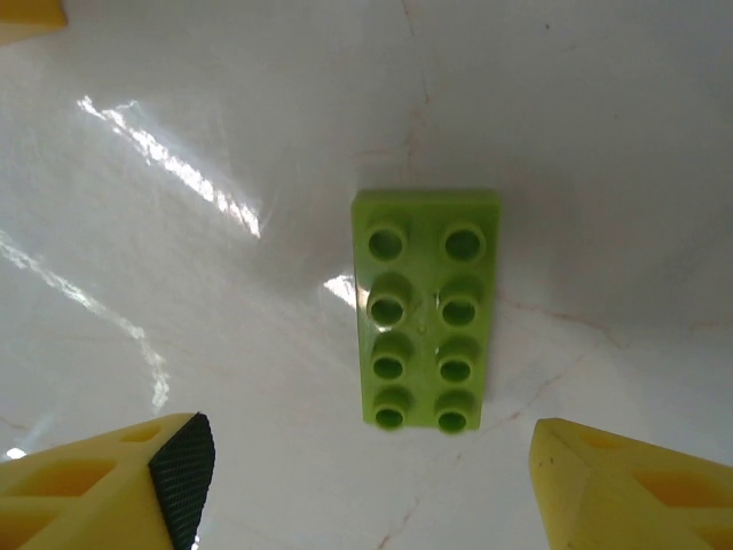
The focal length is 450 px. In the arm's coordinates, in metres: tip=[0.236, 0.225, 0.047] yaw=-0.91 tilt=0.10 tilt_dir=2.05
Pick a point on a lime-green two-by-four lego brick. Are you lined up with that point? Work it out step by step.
Lime-green two-by-four lego brick: pixel (427, 309)
Going straight down, the gripper lands at: (379, 370)
Offset right in the image ≈ 0.011 m
Offset up in the image ≈ 0.016 m
Image right, in the arm's axes = (cos(yaw), sin(yaw)) = (cos(-0.91), sin(-0.91)) = (0.614, -0.790)
Image up, in the arm's axes = (-sin(yaw), cos(yaw)) = (0.790, 0.614)
Move = offset right × image right + offset up × image up = 0.011 × (0.614, -0.790) + 0.016 × (0.790, 0.614) = (0.019, 0.001) m
Target = tip + move = (0.236, 0.225) + (0.019, 0.001) = (0.255, 0.226) m
Distance to move = √(0.019² + 0.001²) = 0.019 m
Lined up (within 0.02 m)? 0.019 < 0.02, so yes
